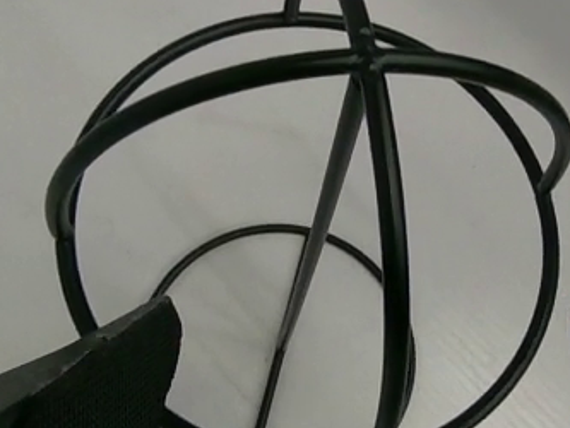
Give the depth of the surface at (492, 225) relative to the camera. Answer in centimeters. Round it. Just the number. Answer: 39
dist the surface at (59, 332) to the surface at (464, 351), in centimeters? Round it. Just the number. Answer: 21
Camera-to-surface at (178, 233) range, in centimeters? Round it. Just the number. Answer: 38
